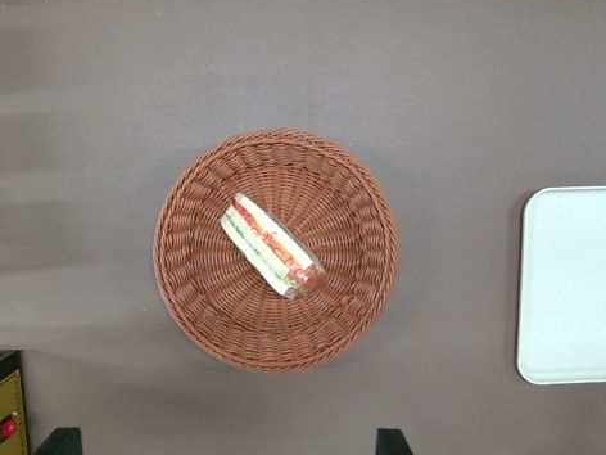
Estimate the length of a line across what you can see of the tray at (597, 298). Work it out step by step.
Real size: about 25.7 cm
Edges: (597, 187), (597, 381)
Size in the image = 381 - 187 = 194 px
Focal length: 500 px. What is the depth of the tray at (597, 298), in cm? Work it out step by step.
Depth = focal length * real size / size in the image = 500 * 25.7 / 194 = 66.2 cm
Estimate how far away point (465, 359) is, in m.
0.661
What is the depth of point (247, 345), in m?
0.613
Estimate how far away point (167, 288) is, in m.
0.575
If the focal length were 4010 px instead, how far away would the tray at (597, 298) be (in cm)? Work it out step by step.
Depth = focal length * real size / size in the image = 4010 * 25.7 / 194 = 531.2 cm
